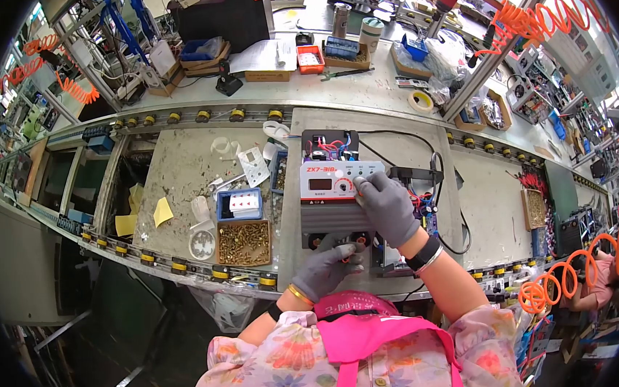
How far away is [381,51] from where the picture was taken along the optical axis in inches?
34.17

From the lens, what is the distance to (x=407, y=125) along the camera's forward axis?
2.397 ft

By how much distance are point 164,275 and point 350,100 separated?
852 mm

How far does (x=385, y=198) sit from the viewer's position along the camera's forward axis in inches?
11.91

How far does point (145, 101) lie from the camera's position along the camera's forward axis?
74.1 centimetres

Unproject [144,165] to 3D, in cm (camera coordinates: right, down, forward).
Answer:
(-76.4, -12.7, 82.1)

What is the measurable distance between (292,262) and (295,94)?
568 mm

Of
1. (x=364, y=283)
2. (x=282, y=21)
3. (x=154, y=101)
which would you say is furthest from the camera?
(x=282, y=21)

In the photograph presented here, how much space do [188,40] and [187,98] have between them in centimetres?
26.3

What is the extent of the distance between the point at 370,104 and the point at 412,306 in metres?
1.045

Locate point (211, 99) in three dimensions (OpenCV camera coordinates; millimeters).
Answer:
(-380, -362, 753)

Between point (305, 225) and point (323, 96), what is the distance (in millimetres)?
532

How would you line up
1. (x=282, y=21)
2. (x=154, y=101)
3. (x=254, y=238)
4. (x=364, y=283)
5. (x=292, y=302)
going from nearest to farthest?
(x=292, y=302)
(x=364, y=283)
(x=254, y=238)
(x=154, y=101)
(x=282, y=21)

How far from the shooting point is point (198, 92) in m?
0.755

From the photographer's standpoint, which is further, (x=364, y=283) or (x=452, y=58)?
(x=452, y=58)

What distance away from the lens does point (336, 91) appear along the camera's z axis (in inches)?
30.14

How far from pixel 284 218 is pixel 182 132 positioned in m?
0.565

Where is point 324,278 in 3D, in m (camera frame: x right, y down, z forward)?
(0.025, 0.142, 0.353)

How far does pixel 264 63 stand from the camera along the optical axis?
28.33 inches

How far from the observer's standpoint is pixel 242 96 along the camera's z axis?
0.746 metres

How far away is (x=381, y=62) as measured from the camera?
839 mm

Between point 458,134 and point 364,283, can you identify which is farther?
point 458,134

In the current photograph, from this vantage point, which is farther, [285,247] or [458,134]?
[458,134]
